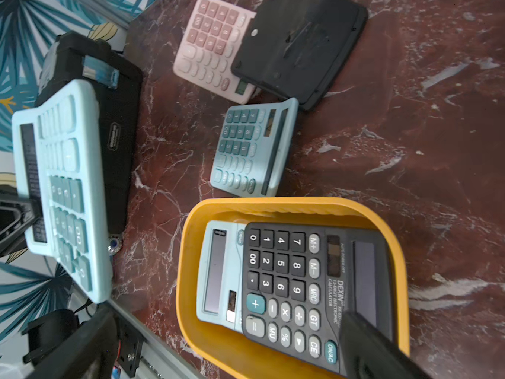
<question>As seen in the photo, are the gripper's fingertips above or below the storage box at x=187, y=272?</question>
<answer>The gripper's fingertips appear below the storage box at x=187, y=272 in the photo.</answer>
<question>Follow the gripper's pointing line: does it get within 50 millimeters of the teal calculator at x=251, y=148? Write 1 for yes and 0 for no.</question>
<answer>1</answer>
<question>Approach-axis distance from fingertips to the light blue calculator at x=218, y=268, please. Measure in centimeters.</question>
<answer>Along the gripper's pointing direction, the light blue calculator at x=218, y=268 lies ahead of the fingertips by 17.8 centimeters.</answer>
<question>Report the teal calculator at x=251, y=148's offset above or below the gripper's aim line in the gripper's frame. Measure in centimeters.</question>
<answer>In the gripper frame, the vertical correction needed to align with the teal calculator at x=251, y=148 is 2.3 centimeters down.</answer>
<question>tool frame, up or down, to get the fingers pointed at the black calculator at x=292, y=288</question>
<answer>To aim directly at the black calculator at x=292, y=288, the end effector must shift, in its own frame, down.</answer>
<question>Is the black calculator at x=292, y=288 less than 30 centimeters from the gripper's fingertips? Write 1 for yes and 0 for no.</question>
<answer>1</answer>
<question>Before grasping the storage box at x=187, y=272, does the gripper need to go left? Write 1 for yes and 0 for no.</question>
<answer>1</answer>
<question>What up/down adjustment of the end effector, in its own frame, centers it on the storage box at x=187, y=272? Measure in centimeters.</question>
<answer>In gripper coordinates, the vertical correction needed to align with the storage box at x=187, y=272 is 15.8 centimeters down.</answer>
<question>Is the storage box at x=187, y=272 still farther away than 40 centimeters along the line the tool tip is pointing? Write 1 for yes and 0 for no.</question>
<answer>0</answer>
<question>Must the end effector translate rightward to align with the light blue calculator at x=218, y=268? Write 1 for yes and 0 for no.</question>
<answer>0</answer>
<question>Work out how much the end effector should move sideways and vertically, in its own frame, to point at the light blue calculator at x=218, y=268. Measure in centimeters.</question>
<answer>To center the light blue calculator at x=218, y=268 on the tool axis, the gripper moves 1.1 centimeters to the left and 14.6 centimeters down.</answer>
